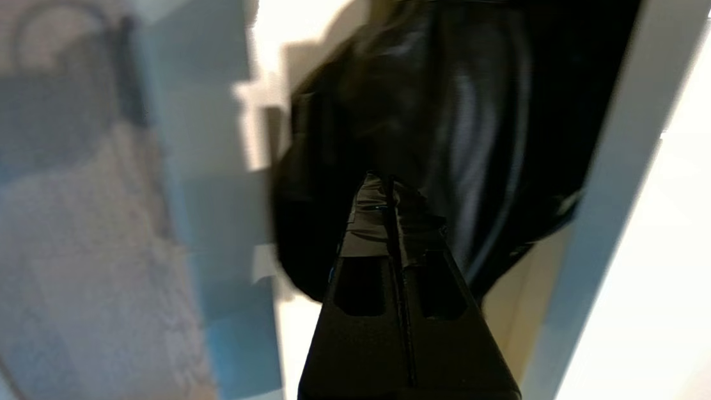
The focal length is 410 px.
### Which one is closer up, the spot at (27,157) or the spot at (123,228)?
the spot at (27,157)

### quick check: the spot at (56,210) or the spot at (26,383) closer to cam?
the spot at (56,210)

### Estimate how far from the lens the spot at (168,288) is.
22.0 in

### In three-dimensional space, how far apart are the spot at (123,228) and the spot at (138,213)?
1.1 in

